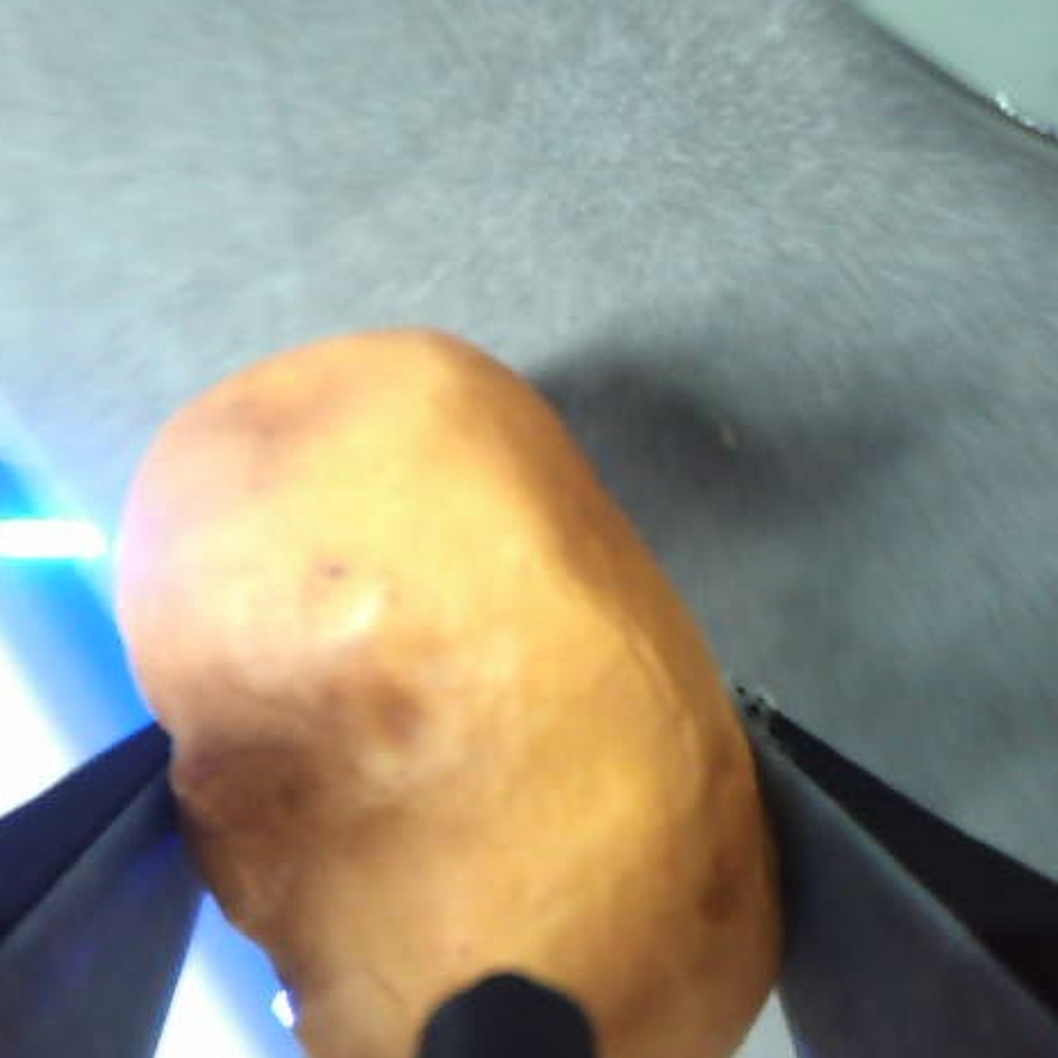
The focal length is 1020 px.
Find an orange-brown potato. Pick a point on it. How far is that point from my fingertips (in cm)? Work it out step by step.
Where the fingertips would meet: pixel (492, 711), depth ~ 13.4 cm
Orange-brown potato: pixel (463, 761), depth ~ 8.2 cm
Forward = object depth - fingertip depth = 8.2 - 13.4 = -5.2 cm
Right of the fingertips ~ -0.2 cm
Down from the fingertips ~ -0.6 cm
Distance = sqrt(forward**2 + right**2 + down**2) = sqrt((-5.2)**2 + (-0.2)**2 + (-0.6)**2) = 5.2 cm
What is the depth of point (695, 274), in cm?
16.5
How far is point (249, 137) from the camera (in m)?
0.173
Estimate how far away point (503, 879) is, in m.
0.080
